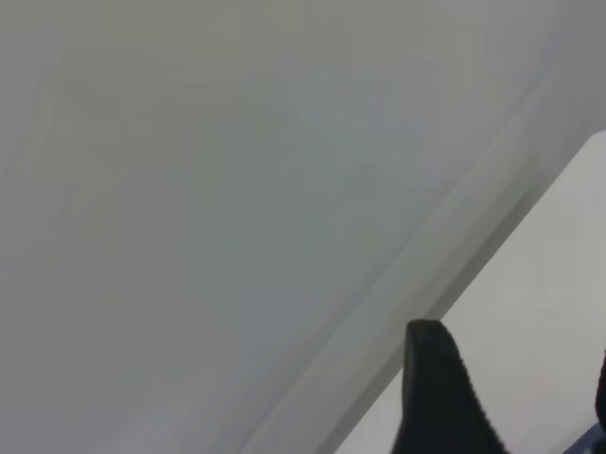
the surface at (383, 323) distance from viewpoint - 682 mm
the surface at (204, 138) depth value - 433 mm
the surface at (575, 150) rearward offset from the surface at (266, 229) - 321 mm
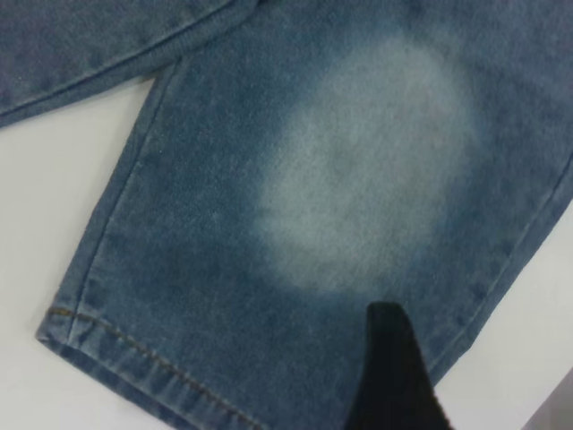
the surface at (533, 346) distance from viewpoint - 352 mm
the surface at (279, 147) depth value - 316 mm
